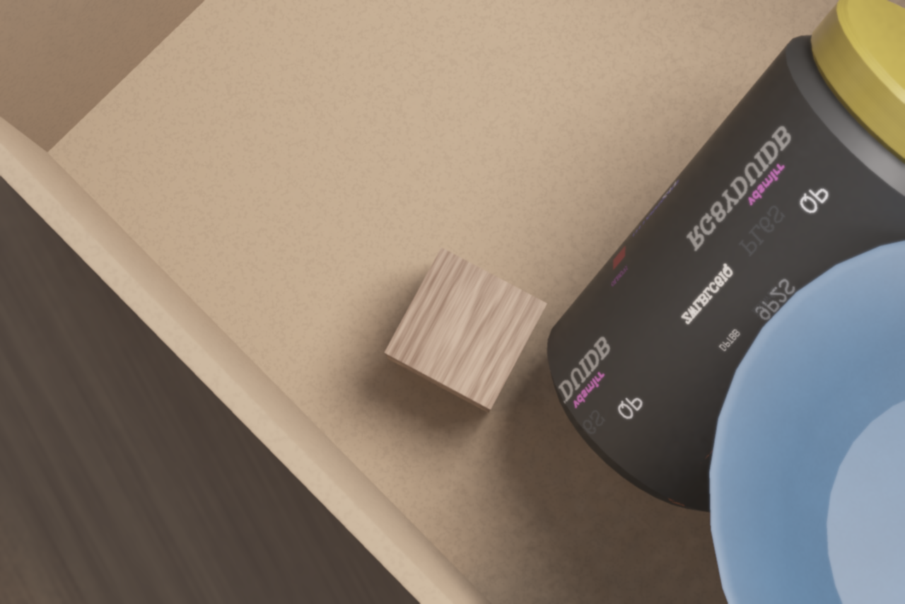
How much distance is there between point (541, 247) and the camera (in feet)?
2.042

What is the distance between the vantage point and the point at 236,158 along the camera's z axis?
2.053ft

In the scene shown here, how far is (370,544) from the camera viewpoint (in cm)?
44.8

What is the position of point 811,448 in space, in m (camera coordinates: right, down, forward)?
(0.091, 0.037, 0.477)

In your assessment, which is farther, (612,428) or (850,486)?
(612,428)

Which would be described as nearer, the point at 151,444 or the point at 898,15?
the point at 898,15

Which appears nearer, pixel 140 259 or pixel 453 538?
pixel 140 259

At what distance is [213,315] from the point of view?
24.45 inches

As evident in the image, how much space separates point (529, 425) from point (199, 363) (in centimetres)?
18.8

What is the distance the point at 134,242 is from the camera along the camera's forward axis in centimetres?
61.2

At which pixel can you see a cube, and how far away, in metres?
[464,329], 0.583 metres

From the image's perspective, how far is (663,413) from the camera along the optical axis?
537mm

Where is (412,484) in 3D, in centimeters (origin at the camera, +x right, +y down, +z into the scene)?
(-1.3, 6.0, 61.6)

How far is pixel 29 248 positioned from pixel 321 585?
0.487 ft

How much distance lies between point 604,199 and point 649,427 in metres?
0.110

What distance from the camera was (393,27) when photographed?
24.78 inches

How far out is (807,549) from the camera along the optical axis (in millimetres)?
466

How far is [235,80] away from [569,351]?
0.156 metres
